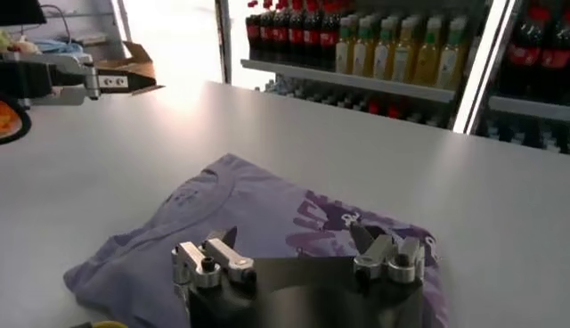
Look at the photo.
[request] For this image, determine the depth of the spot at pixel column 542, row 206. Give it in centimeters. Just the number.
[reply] 34.3
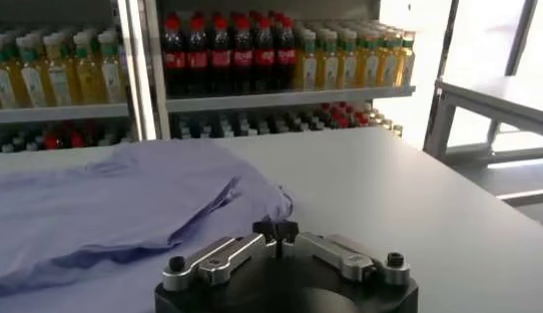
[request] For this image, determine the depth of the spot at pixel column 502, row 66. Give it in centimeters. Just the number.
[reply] 208.2
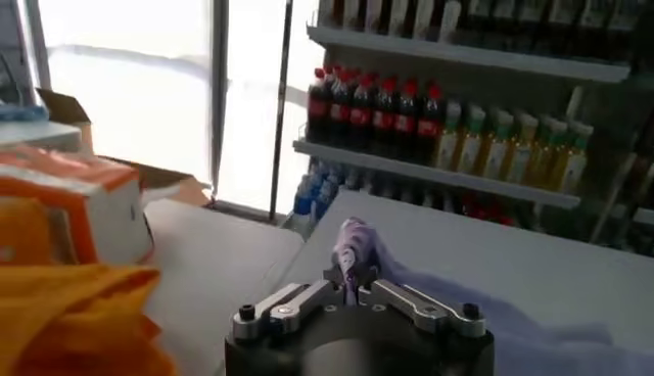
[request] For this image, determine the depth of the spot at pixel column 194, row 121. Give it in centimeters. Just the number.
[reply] 196.1
